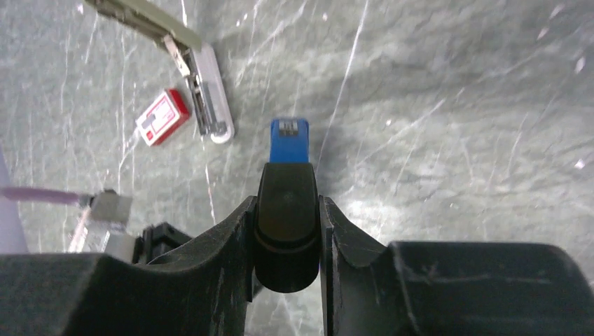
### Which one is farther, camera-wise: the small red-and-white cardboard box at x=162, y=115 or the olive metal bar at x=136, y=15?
The small red-and-white cardboard box.

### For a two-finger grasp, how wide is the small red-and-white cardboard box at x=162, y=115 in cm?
4.1 cm.

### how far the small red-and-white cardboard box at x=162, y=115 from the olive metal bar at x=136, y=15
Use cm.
12.2 cm.

